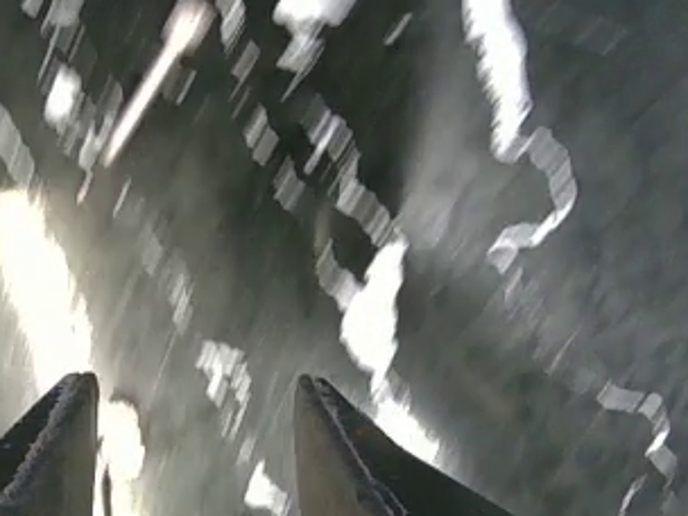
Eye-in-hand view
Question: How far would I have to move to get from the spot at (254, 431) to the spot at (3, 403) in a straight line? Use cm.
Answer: 6.2 cm

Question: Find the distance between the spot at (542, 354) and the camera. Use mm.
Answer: About 210 mm.

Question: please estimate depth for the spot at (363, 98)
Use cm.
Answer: I'd say 19.2 cm.

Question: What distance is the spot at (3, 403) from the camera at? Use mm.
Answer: Maybe 207 mm.

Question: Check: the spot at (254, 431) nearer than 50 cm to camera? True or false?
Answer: true

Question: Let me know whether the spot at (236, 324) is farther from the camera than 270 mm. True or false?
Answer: false

